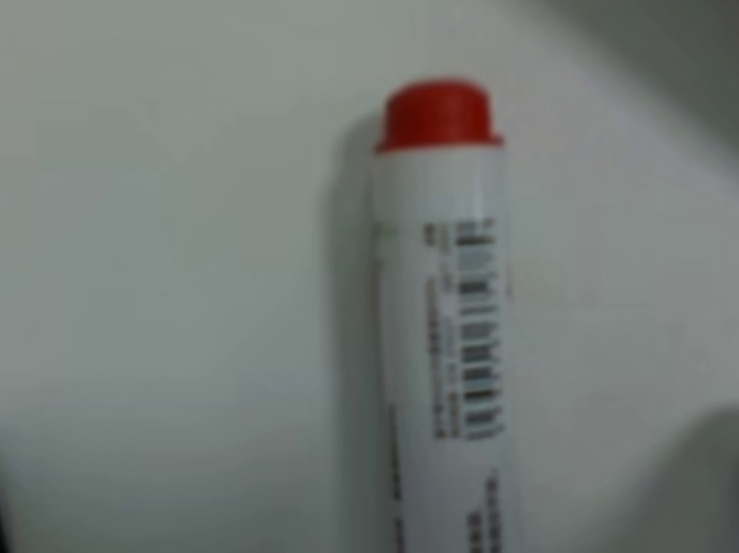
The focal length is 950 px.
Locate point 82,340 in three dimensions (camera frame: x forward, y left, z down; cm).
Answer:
(11.7, 3.5, 0.8)

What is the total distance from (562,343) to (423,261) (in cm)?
2.7

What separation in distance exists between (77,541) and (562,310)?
0.215 ft

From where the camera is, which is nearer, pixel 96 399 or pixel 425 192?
pixel 425 192

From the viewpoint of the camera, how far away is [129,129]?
0.117 metres

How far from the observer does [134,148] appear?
11.7cm

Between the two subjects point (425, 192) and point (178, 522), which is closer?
point (425, 192)

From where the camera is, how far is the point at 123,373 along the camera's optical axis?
0.386 feet

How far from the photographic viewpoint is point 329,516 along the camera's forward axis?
0.118 meters

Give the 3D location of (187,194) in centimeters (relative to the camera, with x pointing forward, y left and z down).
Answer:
(11.7, 2.2, -1.0)

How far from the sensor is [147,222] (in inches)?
4.60

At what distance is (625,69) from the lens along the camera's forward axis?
116 mm

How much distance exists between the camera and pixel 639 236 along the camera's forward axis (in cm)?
11.6

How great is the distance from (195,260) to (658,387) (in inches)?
2.28

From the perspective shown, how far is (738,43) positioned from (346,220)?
0.168 ft

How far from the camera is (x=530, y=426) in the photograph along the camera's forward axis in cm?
11.8

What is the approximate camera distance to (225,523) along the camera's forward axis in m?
0.118

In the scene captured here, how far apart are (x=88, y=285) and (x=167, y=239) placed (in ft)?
0.037

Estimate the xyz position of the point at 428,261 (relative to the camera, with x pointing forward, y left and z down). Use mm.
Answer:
(99, -6, -2)
